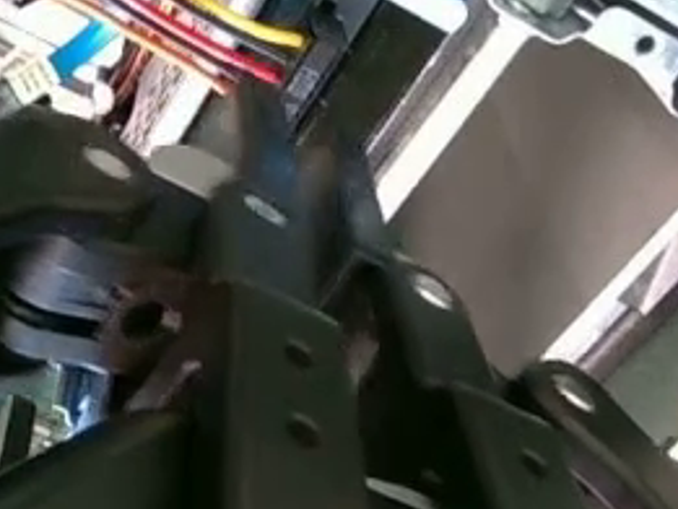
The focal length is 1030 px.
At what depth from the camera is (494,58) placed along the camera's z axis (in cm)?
17.1

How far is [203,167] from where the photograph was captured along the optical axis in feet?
0.42

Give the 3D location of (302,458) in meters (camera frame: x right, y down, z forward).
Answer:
(-0.003, 0.016, 0.081)

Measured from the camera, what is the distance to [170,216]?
0.11 meters

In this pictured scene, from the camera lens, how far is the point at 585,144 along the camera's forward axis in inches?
9.76

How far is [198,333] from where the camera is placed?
0.10m

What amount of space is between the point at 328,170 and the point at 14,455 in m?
0.23

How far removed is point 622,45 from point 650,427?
6.9 cm

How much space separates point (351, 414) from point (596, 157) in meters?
0.17

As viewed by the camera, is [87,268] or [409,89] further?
[409,89]

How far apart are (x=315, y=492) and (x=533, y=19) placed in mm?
110

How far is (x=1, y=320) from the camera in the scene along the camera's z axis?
103 millimetres

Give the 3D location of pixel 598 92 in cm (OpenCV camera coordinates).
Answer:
(6.1, -3.9, 25.3)

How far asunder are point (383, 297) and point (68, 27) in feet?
0.74

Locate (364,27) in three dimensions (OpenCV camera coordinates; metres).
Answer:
(0.004, -0.037, 0.168)

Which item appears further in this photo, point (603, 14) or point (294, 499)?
point (603, 14)

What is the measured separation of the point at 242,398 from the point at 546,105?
208 millimetres

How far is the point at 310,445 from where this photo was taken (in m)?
0.08

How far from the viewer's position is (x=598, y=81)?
25.4 cm

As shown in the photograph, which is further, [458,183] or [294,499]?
[458,183]

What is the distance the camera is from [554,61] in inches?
11.11

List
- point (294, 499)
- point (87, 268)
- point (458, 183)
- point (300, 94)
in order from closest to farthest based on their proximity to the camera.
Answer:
point (294, 499) < point (87, 268) < point (300, 94) < point (458, 183)

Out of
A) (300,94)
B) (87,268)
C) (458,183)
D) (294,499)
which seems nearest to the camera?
(294,499)
